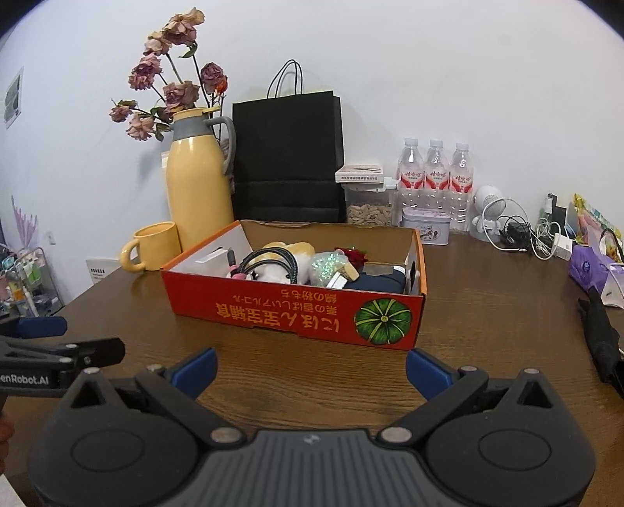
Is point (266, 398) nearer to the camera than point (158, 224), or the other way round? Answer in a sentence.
Comparing point (158, 224) with point (266, 398), the nearer to the camera is point (266, 398).
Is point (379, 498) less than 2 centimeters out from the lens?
no
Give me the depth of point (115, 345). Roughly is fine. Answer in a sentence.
The image puts point (115, 345) at a depth of 16 centimeters.
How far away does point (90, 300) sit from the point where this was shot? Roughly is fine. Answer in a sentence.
The distance between the camera and point (90, 300) comes out to 43 centimeters.
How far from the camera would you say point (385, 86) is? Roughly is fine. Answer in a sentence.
The depth of point (385, 86) is 57 centimeters.
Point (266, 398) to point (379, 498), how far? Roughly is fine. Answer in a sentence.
The Euclidean distance from point (266, 398) to point (379, 498) measures 23 centimeters.
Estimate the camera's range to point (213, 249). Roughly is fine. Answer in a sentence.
The z-distance from the camera to point (213, 249) is 46 centimeters.
